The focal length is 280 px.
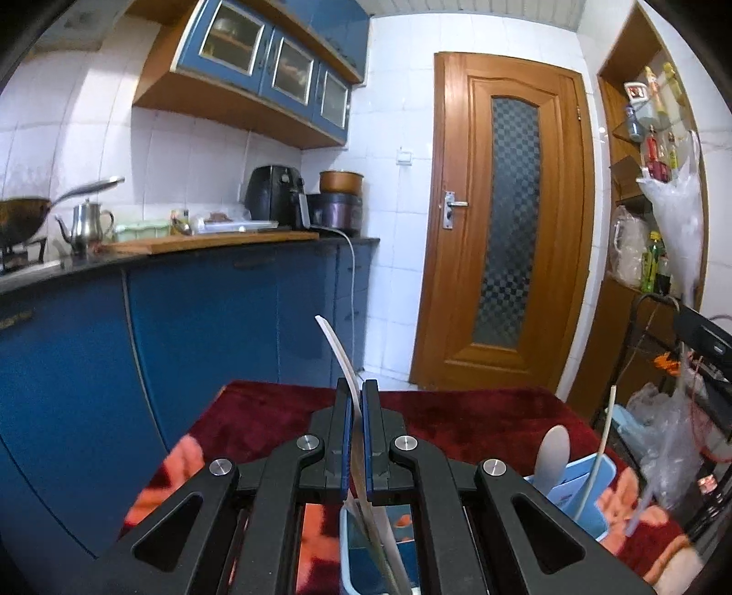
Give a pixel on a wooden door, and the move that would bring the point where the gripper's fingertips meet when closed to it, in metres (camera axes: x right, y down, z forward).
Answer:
(508, 220), offset (0.694, -0.470, 1.011)

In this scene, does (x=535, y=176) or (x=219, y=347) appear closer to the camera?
(x=219, y=347)

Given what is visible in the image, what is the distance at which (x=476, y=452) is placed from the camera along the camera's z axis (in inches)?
11.40

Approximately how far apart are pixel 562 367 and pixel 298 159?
1.899m

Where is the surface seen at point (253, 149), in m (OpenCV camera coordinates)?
(-0.522, -0.804, 1.148)

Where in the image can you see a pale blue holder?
(349, 549)

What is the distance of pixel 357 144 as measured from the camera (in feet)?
4.477

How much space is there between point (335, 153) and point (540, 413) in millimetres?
1567

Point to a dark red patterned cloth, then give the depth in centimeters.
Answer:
[458,412], 37.2 centimeters

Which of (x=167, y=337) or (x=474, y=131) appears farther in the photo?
(x=474, y=131)

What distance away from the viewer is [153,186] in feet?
2.457

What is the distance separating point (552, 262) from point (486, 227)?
0.379m

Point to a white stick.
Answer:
[604,440]

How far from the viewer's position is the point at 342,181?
1.238 metres

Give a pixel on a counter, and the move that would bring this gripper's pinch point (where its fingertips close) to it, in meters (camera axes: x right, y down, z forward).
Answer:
(205, 247), offset (-0.336, -0.177, 0.408)

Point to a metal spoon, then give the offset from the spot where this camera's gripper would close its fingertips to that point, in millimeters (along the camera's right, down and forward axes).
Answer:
(552,456), offset (111, 47, -12)

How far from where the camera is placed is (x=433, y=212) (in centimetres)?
126.6

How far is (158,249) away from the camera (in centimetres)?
40.3

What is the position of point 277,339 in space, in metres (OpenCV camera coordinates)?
(-0.263, 0.082, 0.869)

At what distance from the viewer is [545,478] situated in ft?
0.392

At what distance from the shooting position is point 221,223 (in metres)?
0.782

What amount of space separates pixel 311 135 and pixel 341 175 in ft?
0.951

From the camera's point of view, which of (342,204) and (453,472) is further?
(342,204)
